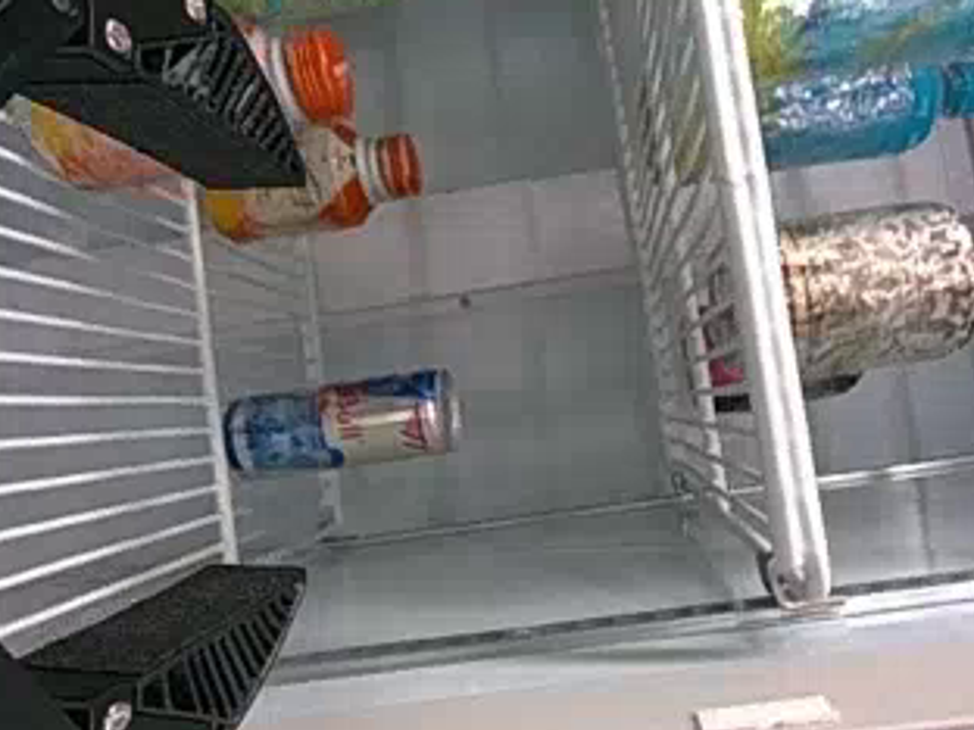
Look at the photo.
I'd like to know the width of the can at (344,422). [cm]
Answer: It measures about 4.8 centimetres.
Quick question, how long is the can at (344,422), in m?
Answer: That's around 0.134 metres.
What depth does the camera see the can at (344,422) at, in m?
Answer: The depth is 0.390 metres.
